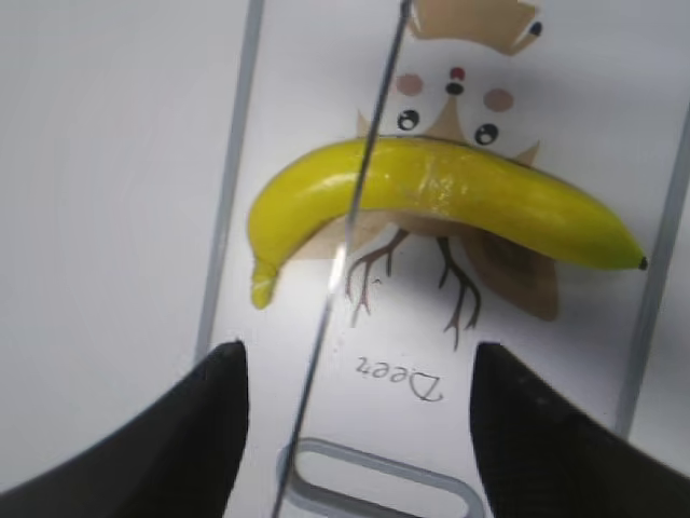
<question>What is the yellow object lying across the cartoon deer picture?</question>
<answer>It is a banana, possibly a toy one.</answer>
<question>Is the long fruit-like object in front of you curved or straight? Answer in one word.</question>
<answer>Curved</answer>
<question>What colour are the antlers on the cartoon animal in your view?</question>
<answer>Dark brown</answer>
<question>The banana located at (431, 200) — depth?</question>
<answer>235 mm</answer>
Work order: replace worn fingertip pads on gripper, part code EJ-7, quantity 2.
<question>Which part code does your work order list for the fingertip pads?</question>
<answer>EJ-7</answer>
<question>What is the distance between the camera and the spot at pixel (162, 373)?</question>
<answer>314 mm</answer>
